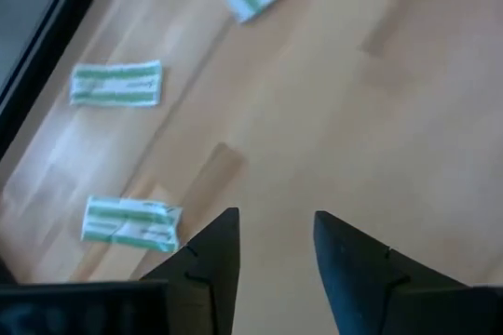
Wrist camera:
**How should the gripper move sideways to line up with the green strip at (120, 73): to the left or to the right?**
Left.

**In this photo, is the gripper on the left or the right side of the narrow green-and-white strip packet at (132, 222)?**
Right.

**In the image, is the narrow green-and-white strip packet up or down from the green strip?**
Down.

**moving the gripper 10 centimeters forward: do the fingertips end up past the green strip? True or false?**
False.

